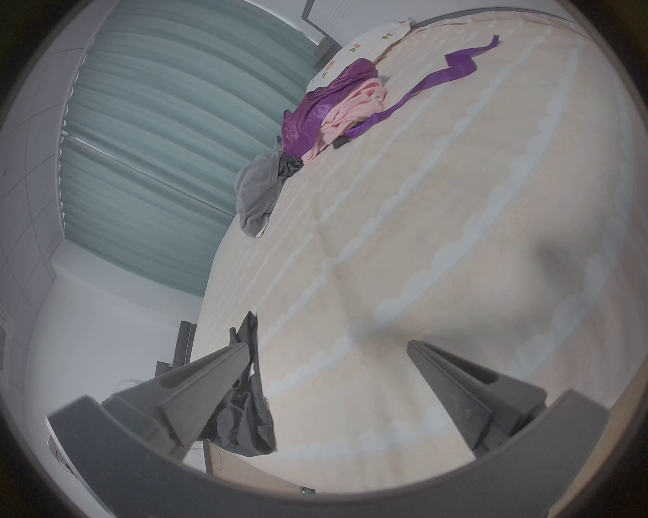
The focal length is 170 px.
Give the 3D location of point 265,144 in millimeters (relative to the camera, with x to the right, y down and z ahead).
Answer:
(-485, -958, 1264)

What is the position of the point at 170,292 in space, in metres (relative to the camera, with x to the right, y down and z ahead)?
(-2.265, 0.498, 2.055)

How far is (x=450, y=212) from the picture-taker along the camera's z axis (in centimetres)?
10.7

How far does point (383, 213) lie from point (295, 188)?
0.273 metres

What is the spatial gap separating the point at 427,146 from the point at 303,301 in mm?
213

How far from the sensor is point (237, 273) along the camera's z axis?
1.663 ft

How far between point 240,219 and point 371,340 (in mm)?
456

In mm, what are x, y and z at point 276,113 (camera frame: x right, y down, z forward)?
(-370, -1157, 1109)

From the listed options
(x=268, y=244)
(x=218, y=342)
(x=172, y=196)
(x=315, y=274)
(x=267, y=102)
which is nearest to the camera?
(x=315, y=274)

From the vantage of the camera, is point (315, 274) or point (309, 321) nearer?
point (309, 321)

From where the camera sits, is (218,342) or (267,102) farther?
(267,102)

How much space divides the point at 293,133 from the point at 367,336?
0.410 m

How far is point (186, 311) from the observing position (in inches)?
82.08

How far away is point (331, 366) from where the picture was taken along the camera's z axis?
0.135 metres

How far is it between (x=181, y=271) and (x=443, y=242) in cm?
272.8

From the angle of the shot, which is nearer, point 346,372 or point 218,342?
point 346,372

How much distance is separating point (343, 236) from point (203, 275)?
254.5cm

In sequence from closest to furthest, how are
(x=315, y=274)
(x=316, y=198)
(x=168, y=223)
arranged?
(x=315, y=274) → (x=316, y=198) → (x=168, y=223)

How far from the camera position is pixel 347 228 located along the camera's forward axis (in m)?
0.188

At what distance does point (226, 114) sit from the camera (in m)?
1.007

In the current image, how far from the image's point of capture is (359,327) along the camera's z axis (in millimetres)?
132

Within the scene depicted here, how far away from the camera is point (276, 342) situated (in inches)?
8.36

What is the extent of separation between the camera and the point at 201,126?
1004 mm
